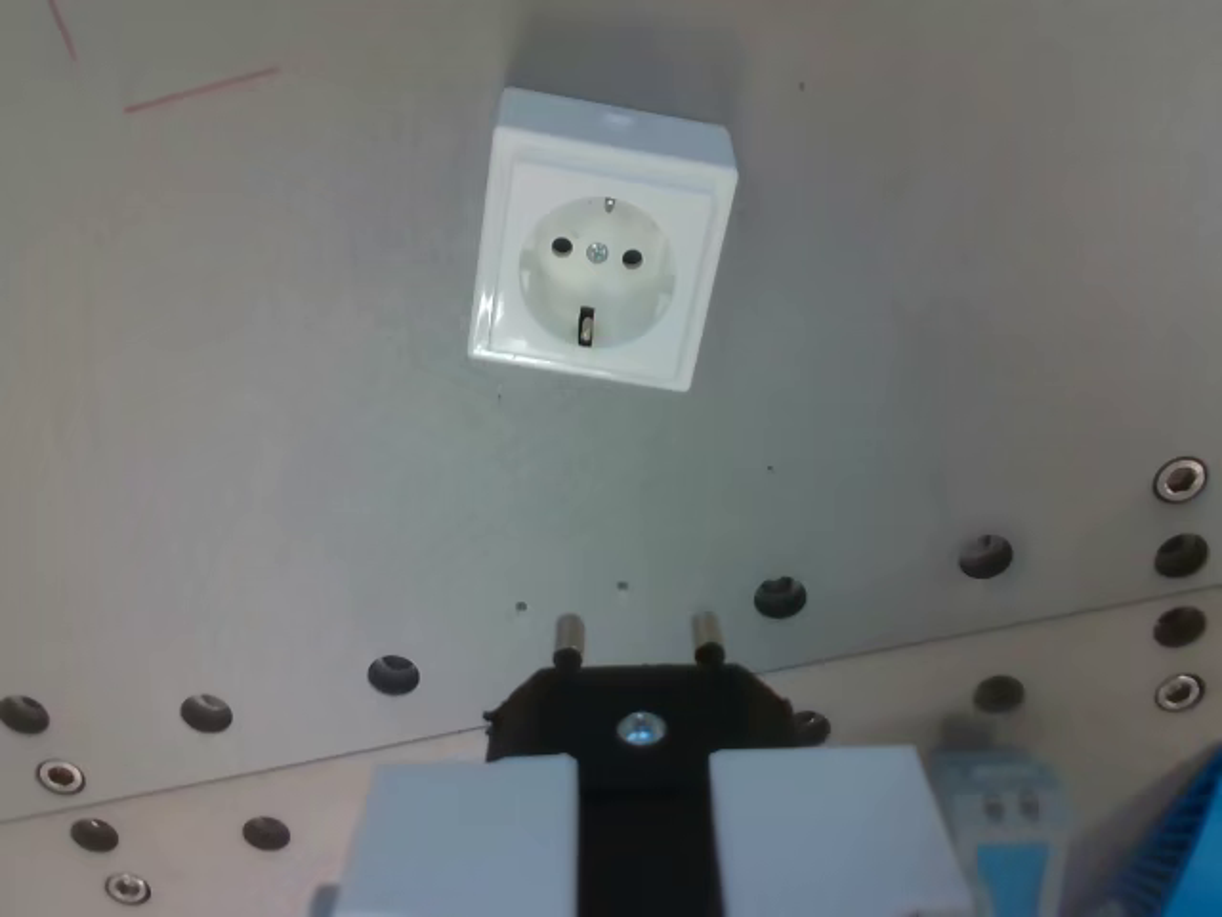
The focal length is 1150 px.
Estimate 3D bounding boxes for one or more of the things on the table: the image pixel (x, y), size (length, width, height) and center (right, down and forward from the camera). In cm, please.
1. white power socket: [604, 226], [6.1, 6.0, 5.2], [-0.3, -6.2, 31.4] cm

